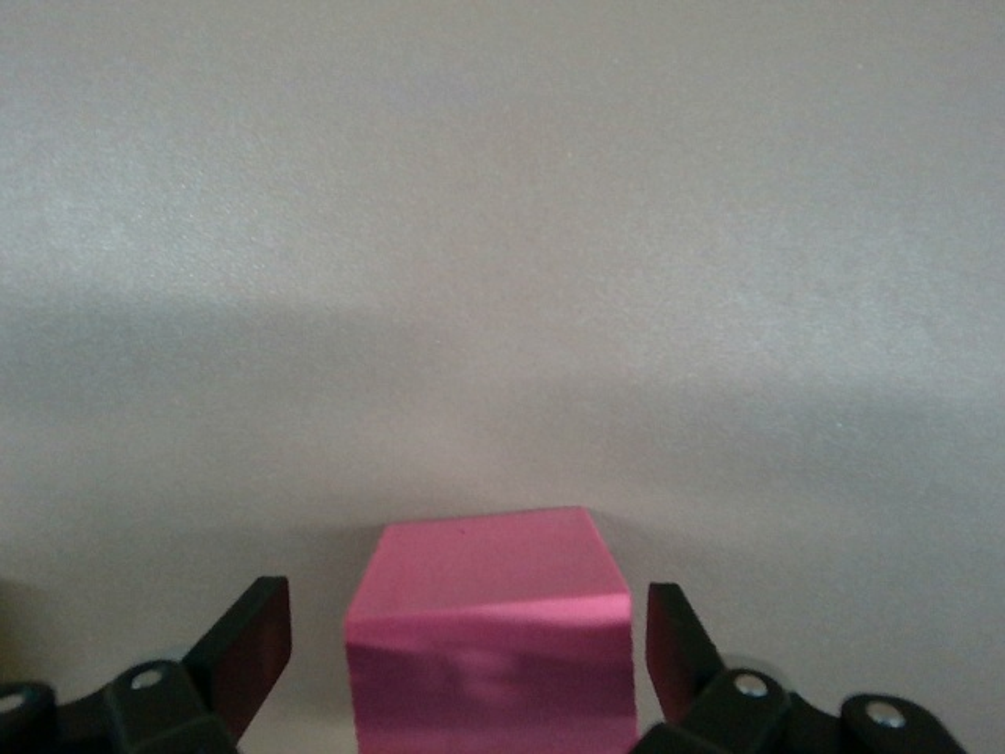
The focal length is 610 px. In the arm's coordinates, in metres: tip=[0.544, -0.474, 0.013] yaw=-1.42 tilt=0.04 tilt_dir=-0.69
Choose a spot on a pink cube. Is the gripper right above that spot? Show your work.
Pink cube: at (490, 636)
Going straight down, the gripper lands at: (469, 613)
Error right in the image ≈ 0.006 m
Error up in the image ≈ 0.013 m (measured parallel to the ground, though from here the point appears below the landing spot)
Image right, in the arm's axes = (cos(yaw), sin(yaw)) = (cos(-1.42), sin(-1.42)) = (0.150, -0.989)
Image up, in the arm's axes = (-sin(yaw), cos(yaw)) = (0.989, 0.150)
Move = error right × image right + error up × image up = 0.006 × (0.150, -0.989) + 0.013 × (0.989, 0.150) = (0.014, -0.004) m
Target = tip + move = (0.544, -0.474) + (0.014, -0.004) = (0.558, -0.478) m
Distance to move = √(0.014² + (-0.004)²) = 0.015 m
Lined up (within 0.02 m)? 0.015 < 0.02, so yes
